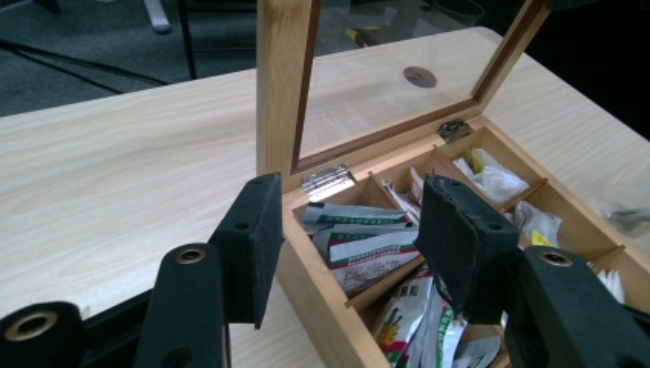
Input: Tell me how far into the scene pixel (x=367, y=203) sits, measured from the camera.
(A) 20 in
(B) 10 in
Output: (B) 10 in
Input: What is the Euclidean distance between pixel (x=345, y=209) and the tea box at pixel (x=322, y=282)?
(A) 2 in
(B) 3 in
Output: (A) 2 in
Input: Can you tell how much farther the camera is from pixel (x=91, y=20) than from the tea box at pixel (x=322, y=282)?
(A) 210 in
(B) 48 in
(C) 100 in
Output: (B) 48 in
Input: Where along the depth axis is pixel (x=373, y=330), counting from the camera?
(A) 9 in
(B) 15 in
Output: (A) 9 in
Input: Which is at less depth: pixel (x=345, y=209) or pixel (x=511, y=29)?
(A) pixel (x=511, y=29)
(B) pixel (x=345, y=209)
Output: (B) pixel (x=345, y=209)
